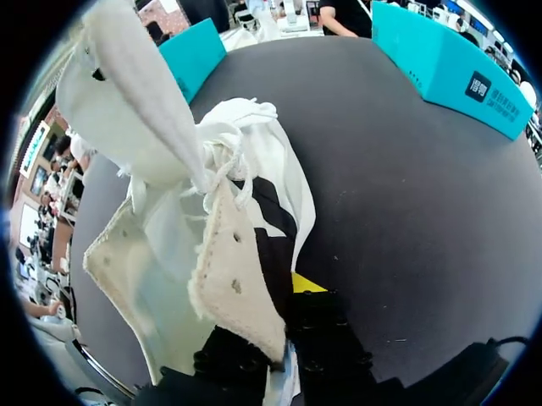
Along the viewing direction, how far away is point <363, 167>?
6.1 inches
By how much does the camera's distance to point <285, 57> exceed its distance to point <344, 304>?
5.8 inches
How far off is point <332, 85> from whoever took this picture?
8.1 inches
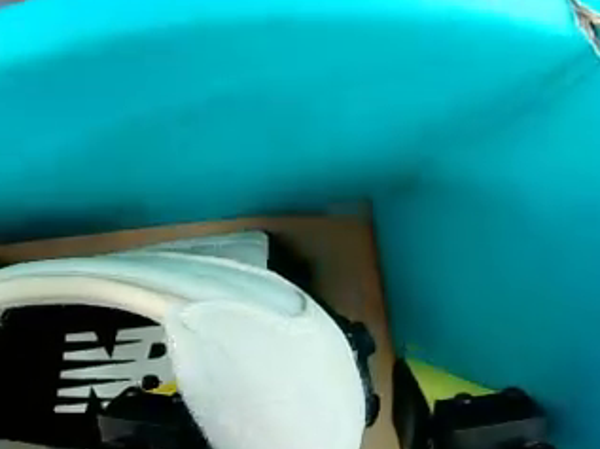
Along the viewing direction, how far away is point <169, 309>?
2.6 inches
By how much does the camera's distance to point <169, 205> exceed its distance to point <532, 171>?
2.1 inches
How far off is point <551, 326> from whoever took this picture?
2.7 inches
